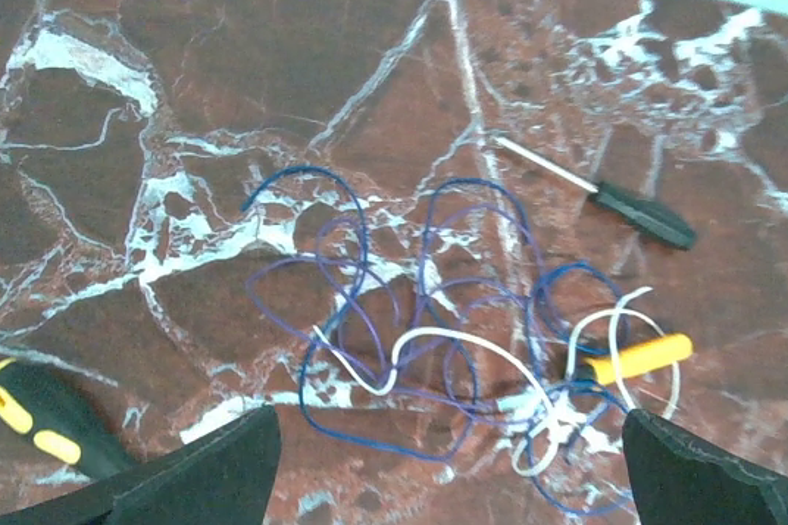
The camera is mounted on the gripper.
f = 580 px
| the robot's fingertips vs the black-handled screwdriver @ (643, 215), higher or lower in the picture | Lower |
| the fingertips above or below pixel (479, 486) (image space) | Above |
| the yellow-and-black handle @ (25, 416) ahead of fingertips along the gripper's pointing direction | 4.3 cm |
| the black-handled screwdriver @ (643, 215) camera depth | 35.2 cm |
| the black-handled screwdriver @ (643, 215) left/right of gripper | Right |
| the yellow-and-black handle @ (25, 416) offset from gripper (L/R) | Left 16.8 cm |
